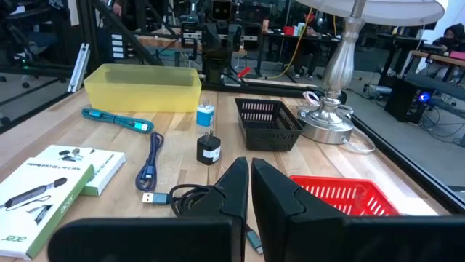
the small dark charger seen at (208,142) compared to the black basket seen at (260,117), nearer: small dark charger
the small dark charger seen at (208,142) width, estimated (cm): 4
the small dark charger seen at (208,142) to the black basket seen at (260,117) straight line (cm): 21
